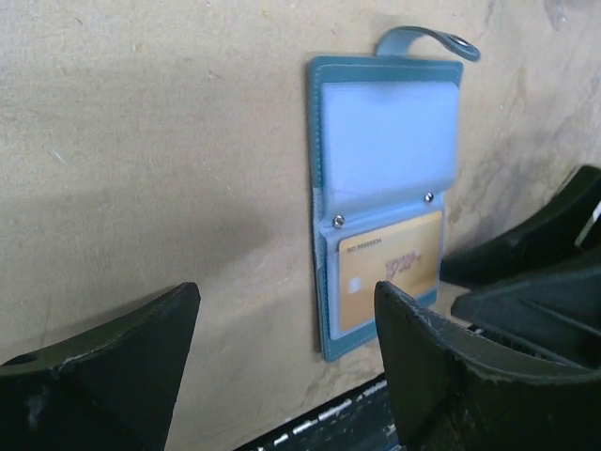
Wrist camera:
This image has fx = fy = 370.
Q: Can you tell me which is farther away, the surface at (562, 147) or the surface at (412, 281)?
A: surface at (562, 147)
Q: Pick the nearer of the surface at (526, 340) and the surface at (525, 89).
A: surface at (526, 340)
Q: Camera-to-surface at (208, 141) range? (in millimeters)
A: 145
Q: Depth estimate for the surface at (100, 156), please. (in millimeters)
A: 125
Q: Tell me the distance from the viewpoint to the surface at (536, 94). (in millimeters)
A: 278
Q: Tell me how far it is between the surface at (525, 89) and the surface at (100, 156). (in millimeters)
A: 285
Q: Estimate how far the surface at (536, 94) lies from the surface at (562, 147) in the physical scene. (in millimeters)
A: 76
